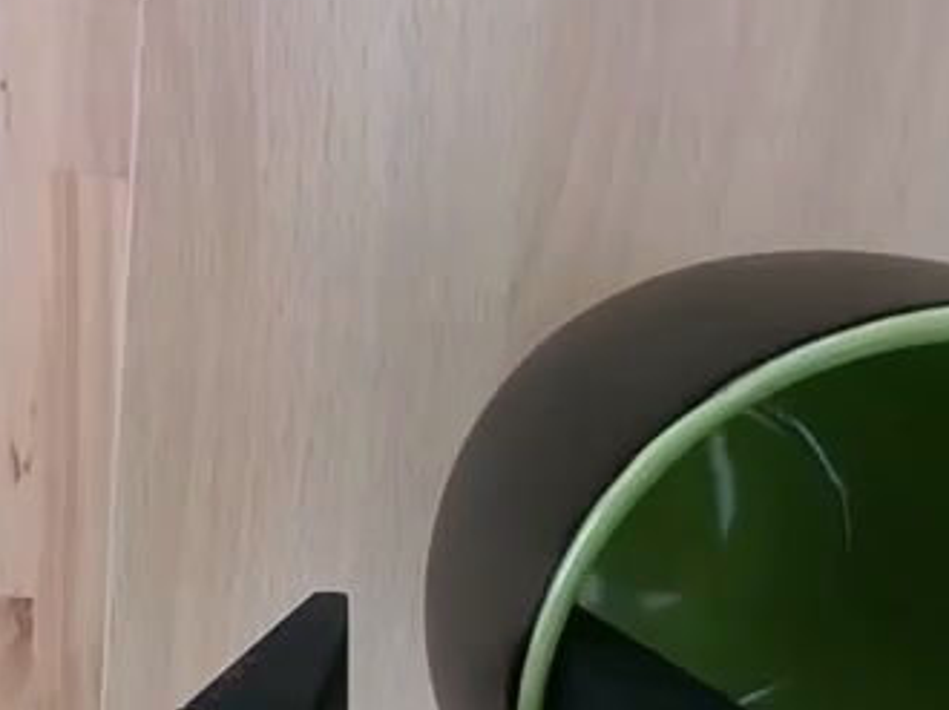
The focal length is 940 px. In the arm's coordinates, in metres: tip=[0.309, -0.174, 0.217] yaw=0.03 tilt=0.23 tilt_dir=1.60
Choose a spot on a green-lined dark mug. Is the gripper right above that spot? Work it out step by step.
Green-lined dark mug: pixel (887, 475)
Where the gripper would land: (452, 641)
Error right in the picture ~ 0.072 m
Error up in the picture ~ 0.015 m
Picture right, in the arm's axes = (cos(yaw), sin(yaw)) = (cos(0.03), sin(0.03)) = (1.000, 0.030)
Picture up, in the arm's axes = (-sin(yaw), cos(yaw)) = (-0.030, 1.000)
Move = error right * picture right + error up * picture up = 0.072 * (1.000, 0.030) + 0.015 * (-0.030, 1.000) = (0.072, 0.017) m
Target = tip + move = (0.309, -0.174) + (0.072, 0.017) = (0.381, -0.157) m
Length of the move = sqrt(0.072**2 + 0.017**2) = 0.074 m
Lined up (within 0.02 m)? 0.074 >= 0.02, so no
